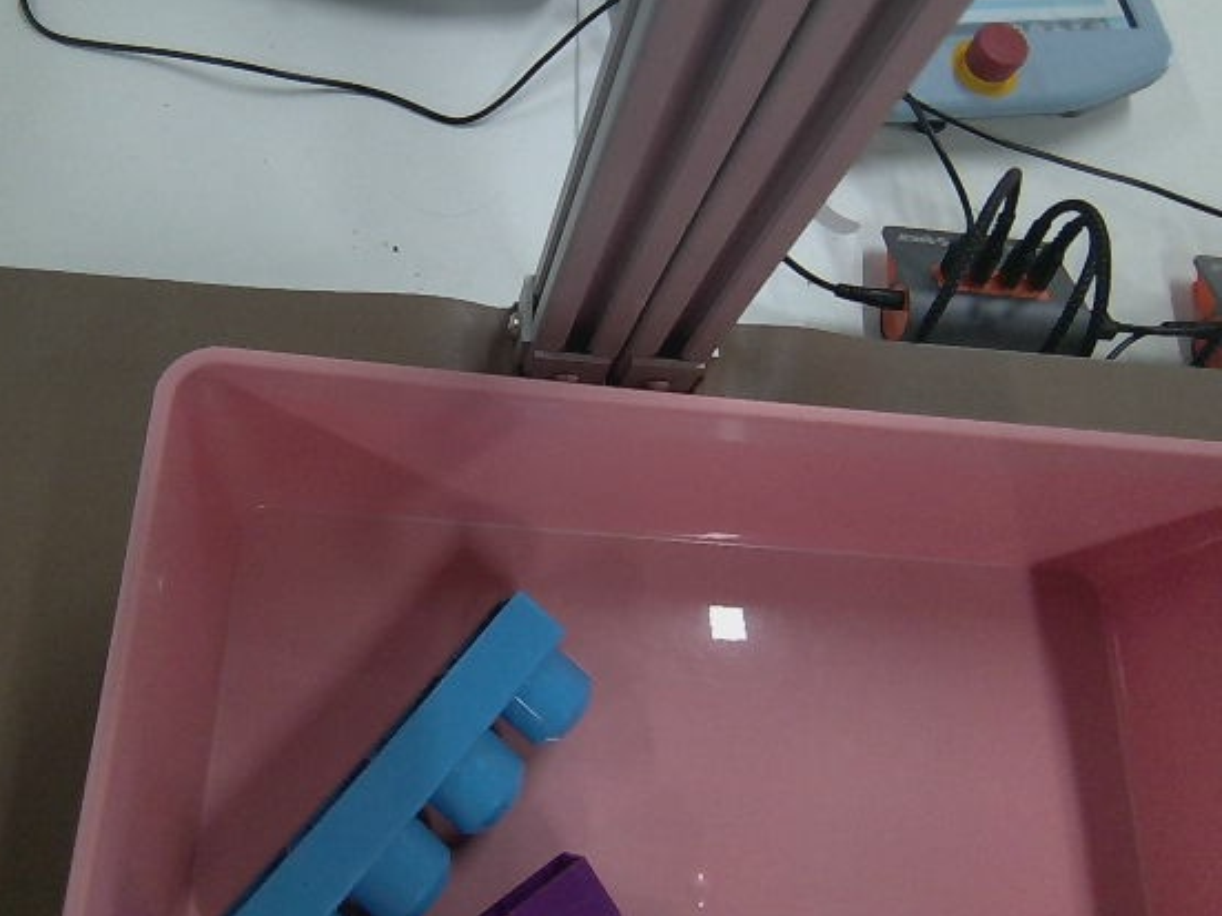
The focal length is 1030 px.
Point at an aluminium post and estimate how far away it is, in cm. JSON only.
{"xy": [759, 131], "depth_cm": 23.6}
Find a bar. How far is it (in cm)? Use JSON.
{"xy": [422, 777], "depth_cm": 28.4}
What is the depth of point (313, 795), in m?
0.310
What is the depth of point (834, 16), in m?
0.207
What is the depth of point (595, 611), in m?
0.341
